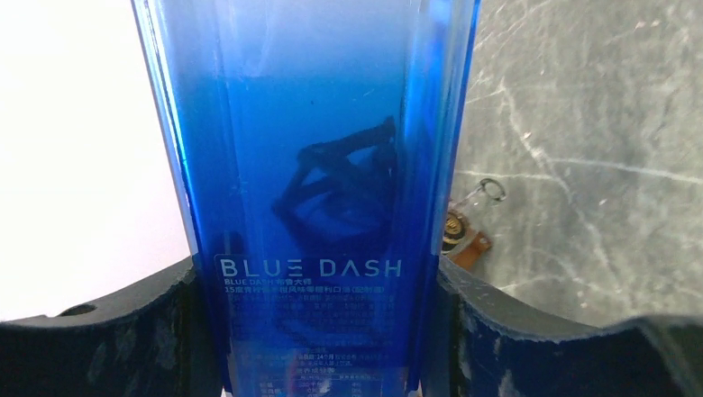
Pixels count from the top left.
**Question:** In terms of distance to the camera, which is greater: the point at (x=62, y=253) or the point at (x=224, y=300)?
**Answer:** The point at (x=62, y=253).

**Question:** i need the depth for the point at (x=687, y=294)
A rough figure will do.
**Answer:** 11 in.

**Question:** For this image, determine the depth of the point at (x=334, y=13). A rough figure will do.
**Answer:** 3 in.

